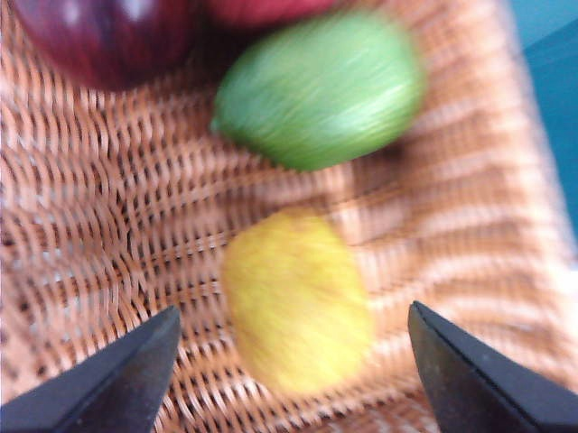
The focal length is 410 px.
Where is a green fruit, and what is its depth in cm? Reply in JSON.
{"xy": [328, 89], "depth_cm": 14.8}
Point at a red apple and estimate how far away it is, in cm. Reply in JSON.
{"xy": [111, 44], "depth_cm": 14.5}
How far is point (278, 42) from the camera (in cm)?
15.3
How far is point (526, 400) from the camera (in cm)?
7.2
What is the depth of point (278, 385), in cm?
15.2
